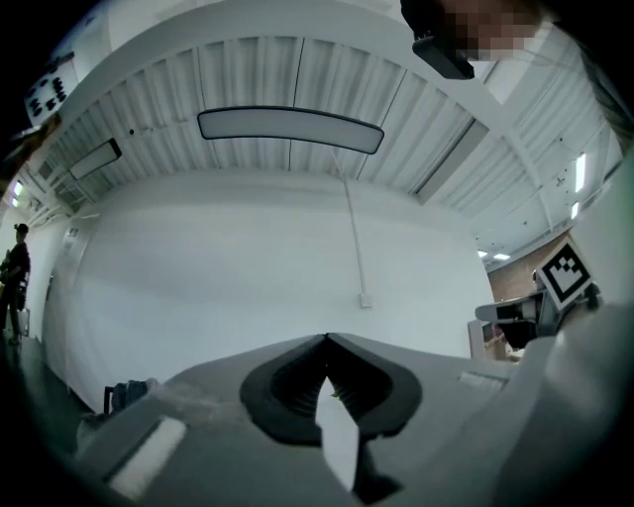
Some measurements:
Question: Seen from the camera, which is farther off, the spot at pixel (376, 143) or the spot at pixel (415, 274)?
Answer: The spot at pixel (415, 274)

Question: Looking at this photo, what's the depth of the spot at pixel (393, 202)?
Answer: 1449 millimetres

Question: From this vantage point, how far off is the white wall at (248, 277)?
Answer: 840 millimetres

